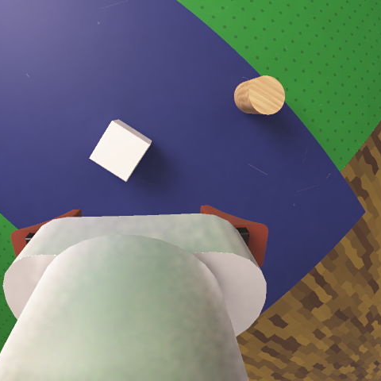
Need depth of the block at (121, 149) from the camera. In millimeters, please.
254 mm
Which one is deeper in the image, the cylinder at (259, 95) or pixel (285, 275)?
Pixel (285, 275)
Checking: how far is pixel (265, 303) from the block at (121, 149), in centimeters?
29.9 cm
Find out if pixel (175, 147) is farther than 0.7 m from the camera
No
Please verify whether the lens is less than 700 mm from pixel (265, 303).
Yes
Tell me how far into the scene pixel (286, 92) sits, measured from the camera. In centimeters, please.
29.7 cm
